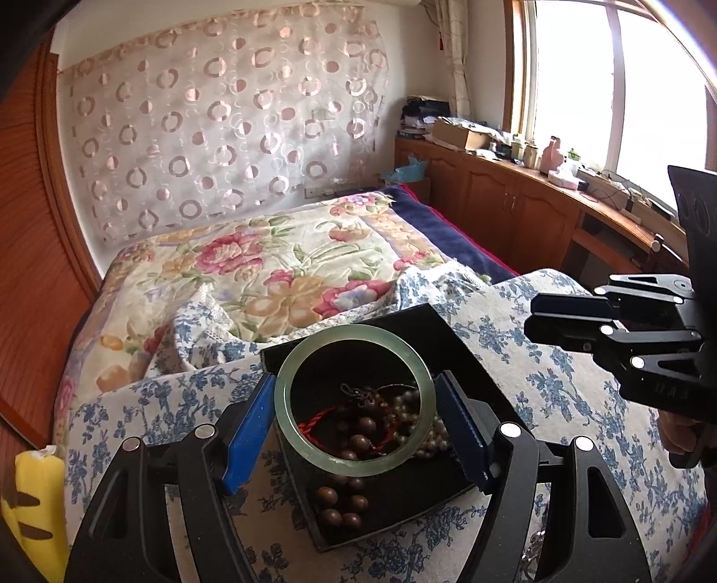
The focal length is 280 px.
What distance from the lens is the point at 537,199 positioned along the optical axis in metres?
1.062

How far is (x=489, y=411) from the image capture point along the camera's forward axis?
8.4cm

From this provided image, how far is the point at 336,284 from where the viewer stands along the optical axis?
77.0cm

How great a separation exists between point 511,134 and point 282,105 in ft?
5.006

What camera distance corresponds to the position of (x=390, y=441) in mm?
163

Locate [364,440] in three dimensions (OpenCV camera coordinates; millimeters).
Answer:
(4, 84, 158)

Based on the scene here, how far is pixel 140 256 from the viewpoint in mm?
881

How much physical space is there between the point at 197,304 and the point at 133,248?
666 mm

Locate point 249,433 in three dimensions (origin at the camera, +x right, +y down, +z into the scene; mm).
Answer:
(-36, 43, 80)

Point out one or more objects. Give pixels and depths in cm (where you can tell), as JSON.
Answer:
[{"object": "flowered quilt", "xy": [278, 274], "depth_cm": 82.3}, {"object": "black jewelry box", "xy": [449, 336], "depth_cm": 18.6}, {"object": "yellow plush toy", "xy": [34, 502]}, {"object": "pale green jade bangle", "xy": [287, 417]}, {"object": "pale bead necklace", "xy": [428, 442]}, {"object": "blue floral cloth", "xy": [560, 395], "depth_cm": 19.5}]

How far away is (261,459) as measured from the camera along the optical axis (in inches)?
6.55

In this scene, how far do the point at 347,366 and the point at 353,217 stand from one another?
1033 mm

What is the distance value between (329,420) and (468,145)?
5.628 feet

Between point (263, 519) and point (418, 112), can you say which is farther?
point (418, 112)

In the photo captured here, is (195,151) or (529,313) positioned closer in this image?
(529,313)

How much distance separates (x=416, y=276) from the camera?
0.683 m

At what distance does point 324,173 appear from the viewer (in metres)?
1.852

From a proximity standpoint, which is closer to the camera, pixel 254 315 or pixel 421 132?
pixel 254 315
